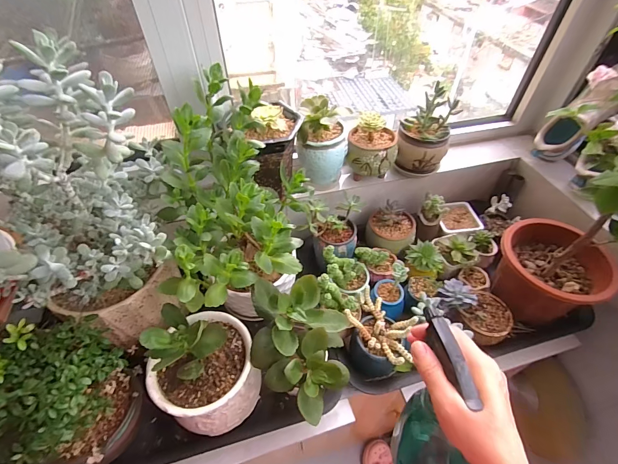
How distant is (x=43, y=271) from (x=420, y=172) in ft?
2.26

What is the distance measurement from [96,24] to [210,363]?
108.2 centimetres

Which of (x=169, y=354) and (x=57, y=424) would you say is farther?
(x=169, y=354)

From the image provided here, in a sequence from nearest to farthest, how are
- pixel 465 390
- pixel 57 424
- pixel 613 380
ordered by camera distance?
pixel 465 390, pixel 57 424, pixel 613 380

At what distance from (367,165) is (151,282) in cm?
46.6

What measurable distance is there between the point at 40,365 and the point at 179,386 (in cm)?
17.0

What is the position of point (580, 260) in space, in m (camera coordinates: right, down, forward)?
(0.561, 0.059, 0.666)

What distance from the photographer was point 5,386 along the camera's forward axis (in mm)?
359

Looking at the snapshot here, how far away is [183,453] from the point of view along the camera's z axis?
53.8 centimetres

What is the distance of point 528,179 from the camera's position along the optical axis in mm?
817

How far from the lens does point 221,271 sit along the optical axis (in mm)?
419

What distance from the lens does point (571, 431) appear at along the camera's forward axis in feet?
2.77

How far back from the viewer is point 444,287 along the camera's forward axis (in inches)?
25.49

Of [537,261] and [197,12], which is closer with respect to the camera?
[197,12]

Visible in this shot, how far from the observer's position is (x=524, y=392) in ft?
3.07

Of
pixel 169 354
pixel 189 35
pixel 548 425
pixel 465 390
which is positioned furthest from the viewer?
pixel 548 425

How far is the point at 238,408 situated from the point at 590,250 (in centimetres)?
72.7

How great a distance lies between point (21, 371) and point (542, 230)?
0.98m

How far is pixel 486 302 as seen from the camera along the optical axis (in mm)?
661

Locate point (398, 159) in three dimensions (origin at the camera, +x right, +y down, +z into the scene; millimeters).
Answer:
(202, -162, 725)

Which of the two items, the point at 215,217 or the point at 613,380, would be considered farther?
the point at 613,380

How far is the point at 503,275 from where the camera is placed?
0.67 meters

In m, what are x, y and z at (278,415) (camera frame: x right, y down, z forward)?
(-0.054, 0.324, 0.572)
